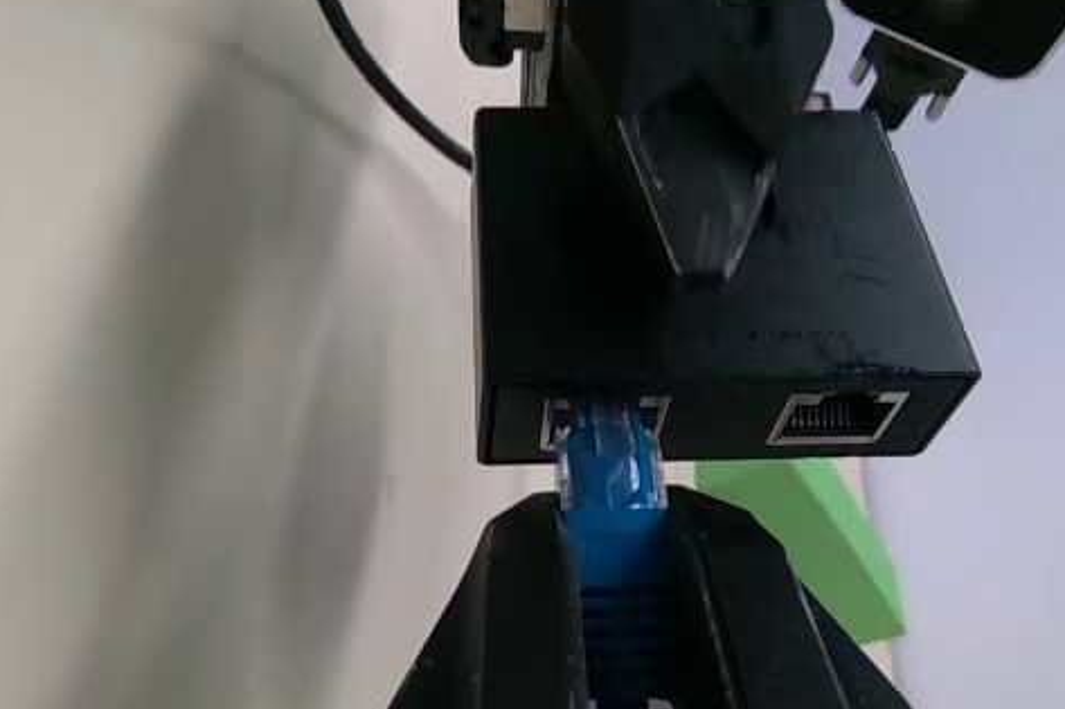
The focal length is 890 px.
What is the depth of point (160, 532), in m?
0.162
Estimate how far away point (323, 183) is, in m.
0.240
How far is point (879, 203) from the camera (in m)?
0.120
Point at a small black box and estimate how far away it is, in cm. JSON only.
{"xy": [829, 349], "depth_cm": 10.8}
